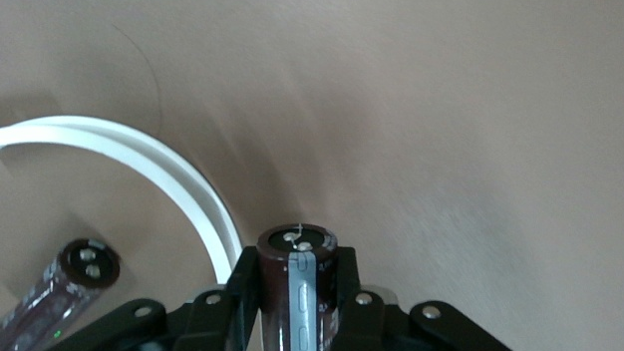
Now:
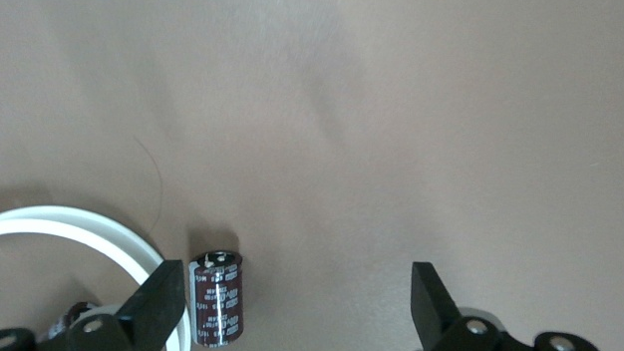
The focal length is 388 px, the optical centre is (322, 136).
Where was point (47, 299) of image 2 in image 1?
[44, 239]
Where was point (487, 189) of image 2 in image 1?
[589, 50]
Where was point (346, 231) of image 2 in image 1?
[398, 125]
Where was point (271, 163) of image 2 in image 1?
[291, 41]
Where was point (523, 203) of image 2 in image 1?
out of view
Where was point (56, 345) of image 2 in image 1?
on the gripper
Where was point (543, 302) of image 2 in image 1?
out of view
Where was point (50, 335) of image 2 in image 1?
[46, 276]
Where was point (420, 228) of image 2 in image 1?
[496, 112]
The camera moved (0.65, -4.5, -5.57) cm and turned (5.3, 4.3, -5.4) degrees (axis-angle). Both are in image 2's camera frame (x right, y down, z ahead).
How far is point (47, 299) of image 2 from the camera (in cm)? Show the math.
Same point in image 1: (44, 239)
Lens distortion: small
Without the rotation = (44, 239) rotated by (-5.3, -4.3, 5.4) degrees = (-23, 255)
Disparity in x = -23 - 47 = -70 px
Pixels from centre = -23 - 322 = -345 px
Depth = (focal length * move right - pixels from centre * move ahead) / disparity = (388 * 0.65 - (-345) * (-5.57)) / (-70) = (252.2 - 1921.65) / (-70) = -1669.45 / (-70) = 23.8 cm
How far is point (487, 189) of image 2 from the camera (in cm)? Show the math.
Same point in image 1: (589, 50)
Lens distortion: small
Without the rotation = (589, 50) rotated by (-5.3, -4.3, 5.4) degrees = (550, 113)
Disparity in y = 113 - 189 = -76 px
Pixels from centre = 113 - 136 = -23 px
Depth = (focal length * move down - pixels from centre * move ahead) / disparity = (388 * (-4.5) - (-23) * (-5.57)) / (-76) = (-1746 - 128.11) / (-76) = -1874.11 / (-76) = 24.7 cm
